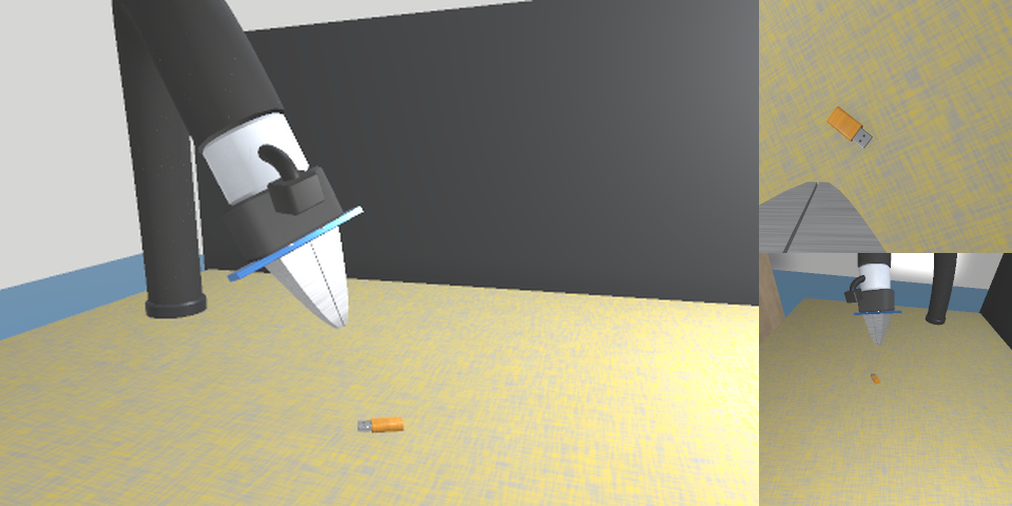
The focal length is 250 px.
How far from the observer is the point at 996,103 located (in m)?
0.190

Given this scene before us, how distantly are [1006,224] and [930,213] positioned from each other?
0.052 metres

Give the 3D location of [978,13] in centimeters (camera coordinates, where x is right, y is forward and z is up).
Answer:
(6.7, 19.5, 8.2)

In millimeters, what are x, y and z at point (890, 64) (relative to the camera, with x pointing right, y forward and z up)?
(3, 205, 50)

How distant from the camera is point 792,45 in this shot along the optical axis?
222mm

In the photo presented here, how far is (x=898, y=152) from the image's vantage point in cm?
20.0

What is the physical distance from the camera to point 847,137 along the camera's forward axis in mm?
201

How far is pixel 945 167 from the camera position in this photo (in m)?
0.194

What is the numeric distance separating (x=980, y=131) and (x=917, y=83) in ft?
0.193

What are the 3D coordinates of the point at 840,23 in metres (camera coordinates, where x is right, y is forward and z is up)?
(-0.039, 0.214, 0.089)

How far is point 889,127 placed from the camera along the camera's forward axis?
203 millimetres

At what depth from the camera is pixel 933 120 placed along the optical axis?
0.646ft

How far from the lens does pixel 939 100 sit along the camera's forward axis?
0.197 m

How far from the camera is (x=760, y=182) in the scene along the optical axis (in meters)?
0.223
